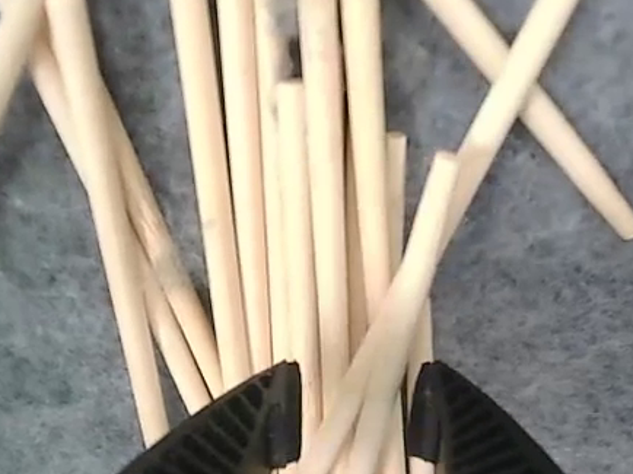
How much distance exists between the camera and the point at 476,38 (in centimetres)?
10.6

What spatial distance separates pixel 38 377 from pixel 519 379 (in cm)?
10.4

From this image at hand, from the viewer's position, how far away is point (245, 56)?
11.0 centimetres

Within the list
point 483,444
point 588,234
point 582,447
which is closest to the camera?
point 483,444

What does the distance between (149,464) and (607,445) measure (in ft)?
0.336

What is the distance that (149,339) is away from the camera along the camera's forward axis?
133mm

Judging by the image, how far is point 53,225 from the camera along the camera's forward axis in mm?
130

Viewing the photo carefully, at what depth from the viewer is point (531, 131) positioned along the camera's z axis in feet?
0.375

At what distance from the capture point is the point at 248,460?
10.0 centimetres

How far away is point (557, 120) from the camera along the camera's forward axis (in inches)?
4.37

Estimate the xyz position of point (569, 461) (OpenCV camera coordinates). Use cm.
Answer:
(5.8, 5.2, 14.6)

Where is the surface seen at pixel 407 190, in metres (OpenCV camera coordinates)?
(0.017, -0.009, 0.121)

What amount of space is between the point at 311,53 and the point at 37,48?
45 mm

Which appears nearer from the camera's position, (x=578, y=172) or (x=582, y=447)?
(x=578, y=172)

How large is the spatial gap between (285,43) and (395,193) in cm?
3.2

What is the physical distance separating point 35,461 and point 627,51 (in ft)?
0.501

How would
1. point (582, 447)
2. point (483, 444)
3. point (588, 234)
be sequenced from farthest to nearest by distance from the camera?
point (582, 447), point (588, 234), point (483, 444)

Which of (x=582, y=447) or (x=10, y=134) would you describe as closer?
(x=10, y=134)

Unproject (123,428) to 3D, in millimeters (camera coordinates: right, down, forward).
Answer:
(-44, 44, 151)

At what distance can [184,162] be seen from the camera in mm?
123

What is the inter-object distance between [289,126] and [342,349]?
42mm

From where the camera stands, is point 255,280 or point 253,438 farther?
point 255,280

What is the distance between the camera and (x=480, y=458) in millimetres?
97
